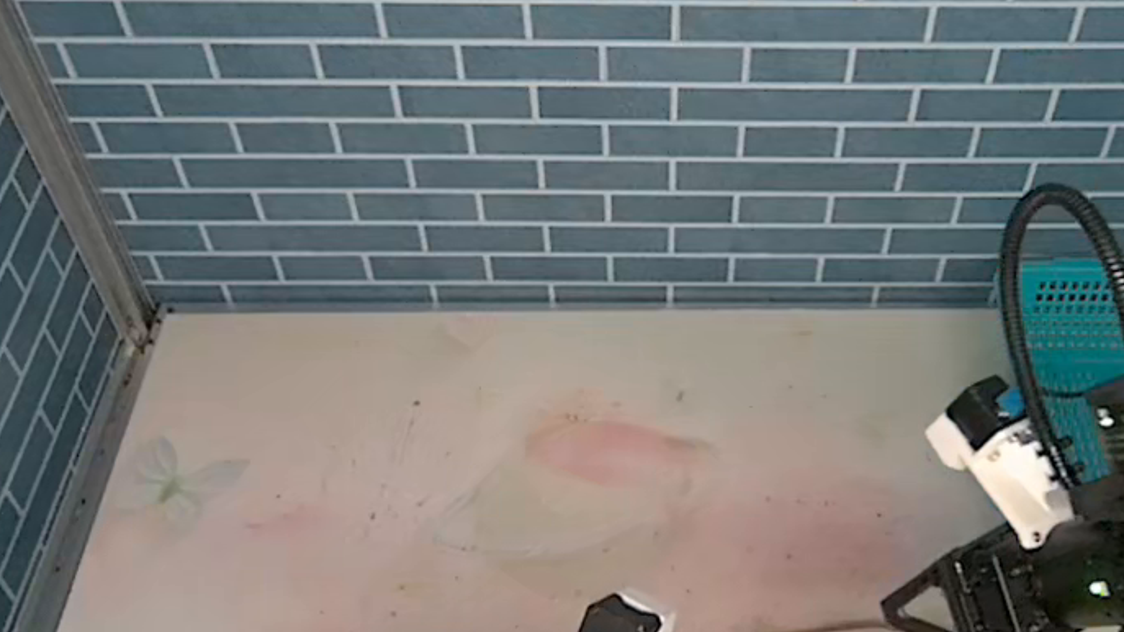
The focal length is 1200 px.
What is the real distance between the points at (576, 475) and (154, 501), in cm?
38.3
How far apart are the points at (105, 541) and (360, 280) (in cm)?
36.3
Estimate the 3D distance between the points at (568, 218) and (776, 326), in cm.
23.8
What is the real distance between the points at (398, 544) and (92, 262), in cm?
44.9
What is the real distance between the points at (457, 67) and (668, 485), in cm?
41.7
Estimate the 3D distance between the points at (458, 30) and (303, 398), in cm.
38.8
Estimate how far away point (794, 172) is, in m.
1.147
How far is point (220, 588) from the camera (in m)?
1.030
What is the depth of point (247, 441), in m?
1.134
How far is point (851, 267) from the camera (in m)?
1.245
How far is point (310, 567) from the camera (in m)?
1.049
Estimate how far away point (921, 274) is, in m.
1.257
